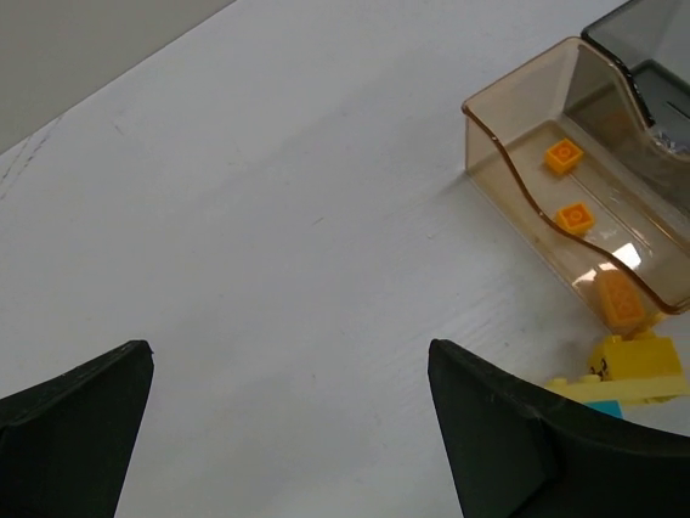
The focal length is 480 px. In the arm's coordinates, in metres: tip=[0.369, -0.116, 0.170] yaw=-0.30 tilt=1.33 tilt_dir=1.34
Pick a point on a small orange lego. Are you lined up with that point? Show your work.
Small orange lego: pixel (564, 155)
Where the gripper would land, going straight down: (365, 430)
Gap right in the picture: about 0.143 m
Gap up in the picture: about 0.167 m
Picture right, in the arm's axes = (cos(yaw), sin(yaw)) = (cos(-0.30), sin(-0.30)) = (0.955, -0.296)
Picture up, in the arm's axes = (-sin(yaw), cos(yaw)) = (0.296, 0.955)
Move = gap right * picture right + gap up * picture up = 0.143 * (0.955, -0.296) + 0.167 * (0.296, 0.955) = (0.186, 0.117) m
Goal = tip + move = (0.369, -0.116) + (0.186, 0.117) = (0.555, 0.001) m
Length of the move = sqrt(0.186^2 + 0.117^2) = 0.220 m
Lined up (within 0.02 m)? 0.220 >= 0.02, so no
